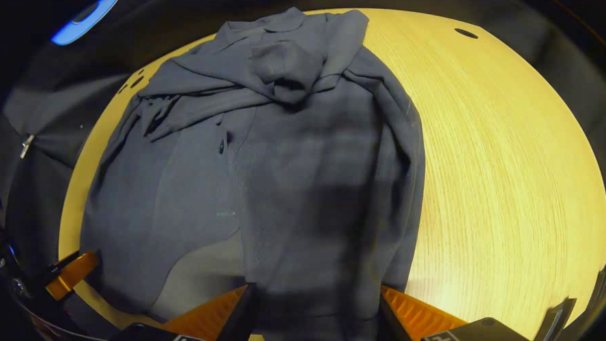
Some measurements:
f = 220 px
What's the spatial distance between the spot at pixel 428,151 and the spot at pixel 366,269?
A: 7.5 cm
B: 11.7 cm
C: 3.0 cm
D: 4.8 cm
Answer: B: 11.7 cm
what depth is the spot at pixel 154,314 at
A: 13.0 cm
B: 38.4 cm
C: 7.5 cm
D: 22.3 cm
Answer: A: 13.0 cm
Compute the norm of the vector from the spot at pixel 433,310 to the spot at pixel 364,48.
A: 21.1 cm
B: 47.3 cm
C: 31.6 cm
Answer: C: 31.6 cm
